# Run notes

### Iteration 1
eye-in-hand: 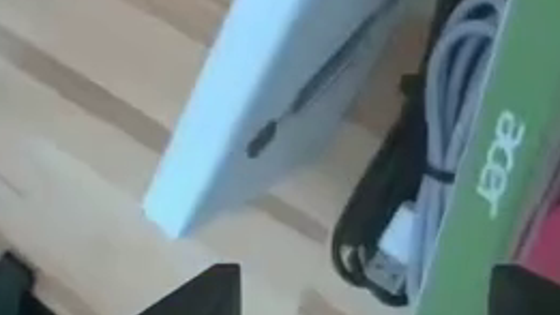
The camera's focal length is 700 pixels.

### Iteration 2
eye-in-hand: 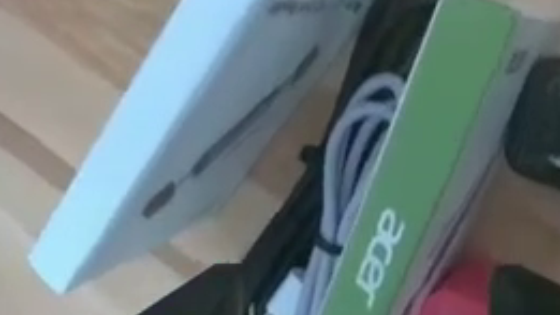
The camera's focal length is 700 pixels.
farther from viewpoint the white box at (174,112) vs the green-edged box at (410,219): white box
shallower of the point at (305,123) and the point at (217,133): point at (217,133)
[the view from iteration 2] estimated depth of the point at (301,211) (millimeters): 235
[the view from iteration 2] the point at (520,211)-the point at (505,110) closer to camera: point at (505,110)
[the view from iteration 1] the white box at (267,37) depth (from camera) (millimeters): 172
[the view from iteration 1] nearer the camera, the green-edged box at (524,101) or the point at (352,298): green-edged box at (524,101)
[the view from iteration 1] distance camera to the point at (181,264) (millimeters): 327
